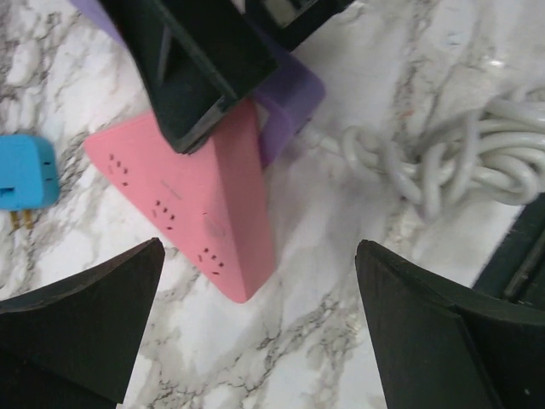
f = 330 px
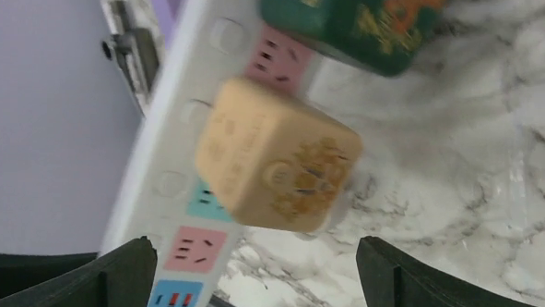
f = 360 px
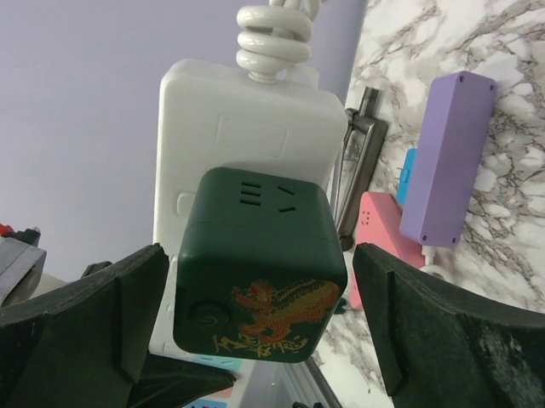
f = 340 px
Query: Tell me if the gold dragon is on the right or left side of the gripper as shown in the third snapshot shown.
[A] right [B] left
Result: A
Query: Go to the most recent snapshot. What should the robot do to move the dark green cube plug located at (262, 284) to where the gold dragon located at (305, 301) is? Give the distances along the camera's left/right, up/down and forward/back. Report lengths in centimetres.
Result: Right 1.4 cm, down 0.7 cm and forward 0.5 cm.
